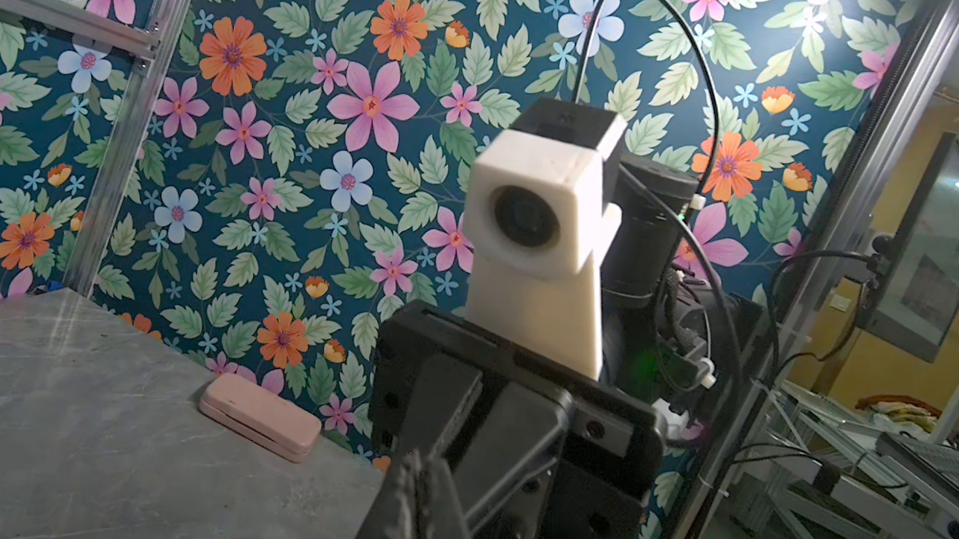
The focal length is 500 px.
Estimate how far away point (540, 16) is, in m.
0.720
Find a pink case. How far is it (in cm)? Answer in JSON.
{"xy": [259, 415], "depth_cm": 68.3}
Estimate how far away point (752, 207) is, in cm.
68.9
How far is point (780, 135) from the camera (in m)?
0.677
